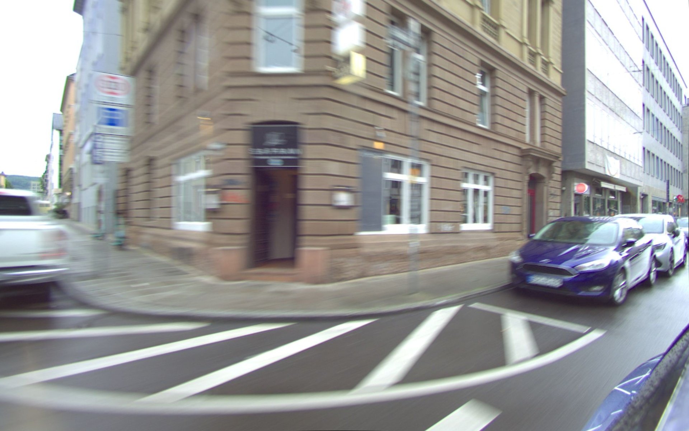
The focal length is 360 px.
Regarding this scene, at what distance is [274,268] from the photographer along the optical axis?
286 inches

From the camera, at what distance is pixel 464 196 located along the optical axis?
10.2 meters

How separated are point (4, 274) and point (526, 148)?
548 inches

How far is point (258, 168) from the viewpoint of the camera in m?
7.44

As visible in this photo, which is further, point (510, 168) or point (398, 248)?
point (510, 168)

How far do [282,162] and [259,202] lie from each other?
0.97 metres

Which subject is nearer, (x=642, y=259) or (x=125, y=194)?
(x=642, y=259)

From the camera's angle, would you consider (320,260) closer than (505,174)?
Yes

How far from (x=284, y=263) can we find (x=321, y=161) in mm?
2708

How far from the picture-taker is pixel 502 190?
11.8 meters

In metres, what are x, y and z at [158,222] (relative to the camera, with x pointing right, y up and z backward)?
(-5.53, -0.32, -10.85)

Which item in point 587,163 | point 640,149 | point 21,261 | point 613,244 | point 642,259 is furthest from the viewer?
point 640,149

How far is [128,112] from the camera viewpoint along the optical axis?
7.19 meters

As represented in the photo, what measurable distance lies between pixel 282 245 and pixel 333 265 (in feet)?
7.58

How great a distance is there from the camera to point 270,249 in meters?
8.28

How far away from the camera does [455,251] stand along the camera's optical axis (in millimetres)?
9761

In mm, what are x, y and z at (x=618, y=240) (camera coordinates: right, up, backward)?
(5030, -507, -6424)

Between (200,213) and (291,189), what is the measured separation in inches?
87.6

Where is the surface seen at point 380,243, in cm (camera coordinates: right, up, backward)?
(88, -68, -785)

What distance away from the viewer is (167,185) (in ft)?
33.6

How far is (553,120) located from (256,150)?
42.5 ft

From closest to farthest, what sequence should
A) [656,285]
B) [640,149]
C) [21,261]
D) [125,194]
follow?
[21,261] → [656,285] → [125,194] → [640,149]

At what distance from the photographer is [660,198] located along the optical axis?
103ft
